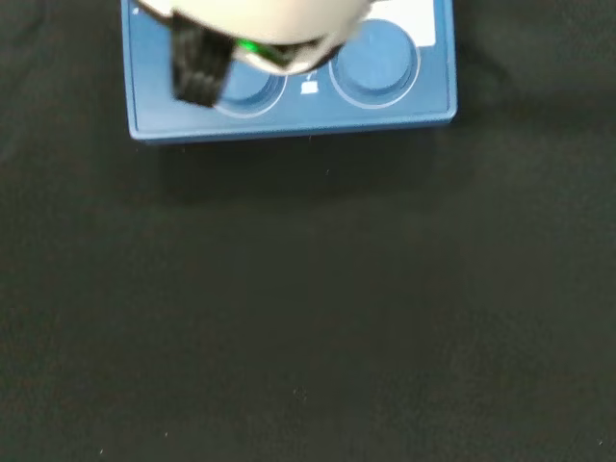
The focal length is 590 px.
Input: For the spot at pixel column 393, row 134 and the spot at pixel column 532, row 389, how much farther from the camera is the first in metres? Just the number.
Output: 0.05
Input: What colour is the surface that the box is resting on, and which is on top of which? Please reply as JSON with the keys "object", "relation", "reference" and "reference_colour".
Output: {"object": "blue box", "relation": "on", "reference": "surface", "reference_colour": "black"}
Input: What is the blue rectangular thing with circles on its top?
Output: A blue box-like device
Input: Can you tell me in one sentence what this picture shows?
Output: A blue box-like device with round circular features sits on a dark surface, partly hidden by a blurry white and black object with a small green glow at the top of the view.
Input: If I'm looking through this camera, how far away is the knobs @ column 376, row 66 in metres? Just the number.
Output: 0.29
